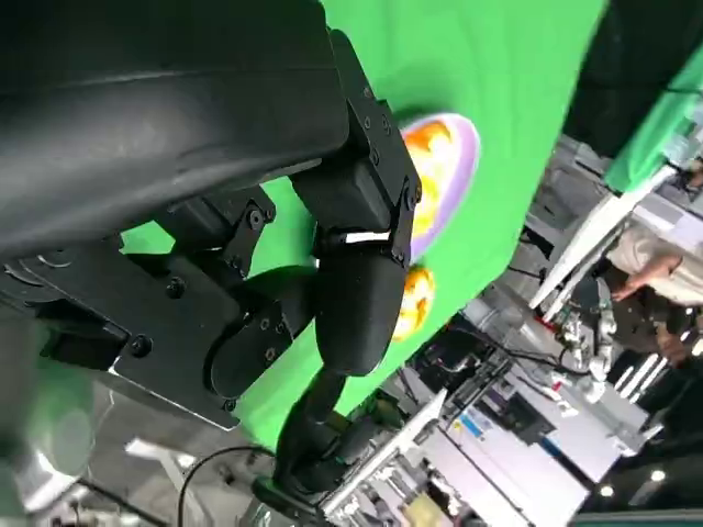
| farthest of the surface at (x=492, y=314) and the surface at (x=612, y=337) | the surface at (x=492, y=314) |
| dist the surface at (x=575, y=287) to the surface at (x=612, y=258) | 0.3 meters |
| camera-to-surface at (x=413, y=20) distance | 0.3 meters |
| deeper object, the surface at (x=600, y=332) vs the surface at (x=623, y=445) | the surface at (x=623, y=445) |
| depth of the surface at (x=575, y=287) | 2.6 meters |
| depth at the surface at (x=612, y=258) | 2.5 meters |
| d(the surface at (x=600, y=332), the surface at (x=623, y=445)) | 1.2 meters |
